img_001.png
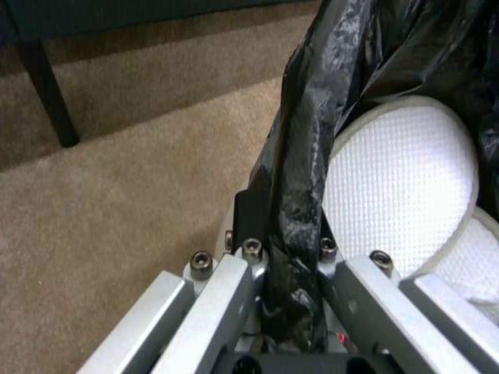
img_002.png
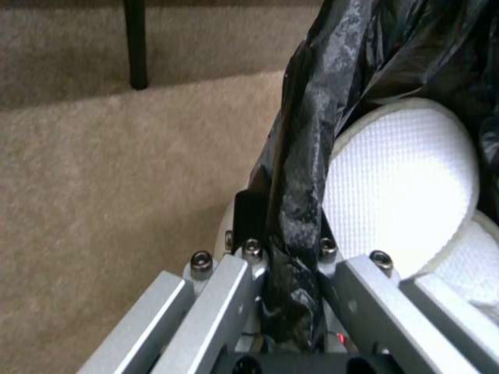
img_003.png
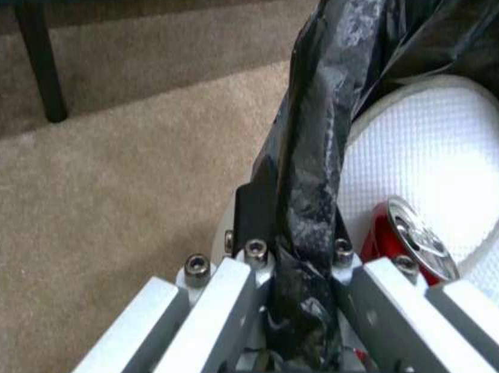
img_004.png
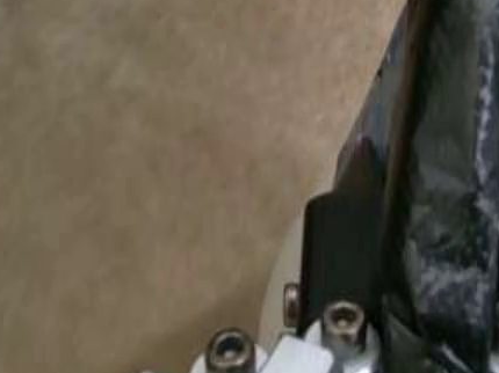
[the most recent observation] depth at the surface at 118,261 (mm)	443
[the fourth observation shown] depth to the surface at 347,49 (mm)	552
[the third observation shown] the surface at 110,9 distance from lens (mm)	507
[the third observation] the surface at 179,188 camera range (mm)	468
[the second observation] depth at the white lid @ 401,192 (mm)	191
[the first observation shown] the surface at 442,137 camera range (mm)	194
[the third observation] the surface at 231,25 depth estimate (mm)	610
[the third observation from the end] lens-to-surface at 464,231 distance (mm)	195
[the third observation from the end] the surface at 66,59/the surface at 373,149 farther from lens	surface at 66,59
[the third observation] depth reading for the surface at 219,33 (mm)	591
